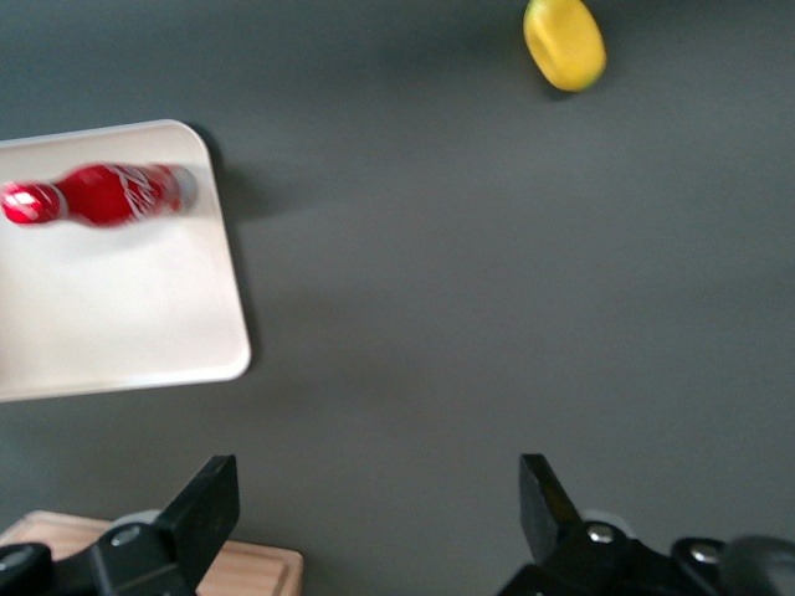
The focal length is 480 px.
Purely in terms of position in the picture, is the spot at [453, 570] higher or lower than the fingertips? Lower
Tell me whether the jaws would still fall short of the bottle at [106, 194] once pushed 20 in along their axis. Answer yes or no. No
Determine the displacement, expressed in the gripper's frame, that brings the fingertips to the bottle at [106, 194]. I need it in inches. left by 8.4, up by 4.1, forward by 8.3
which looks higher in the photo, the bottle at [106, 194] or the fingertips The bottle at [106, 194]
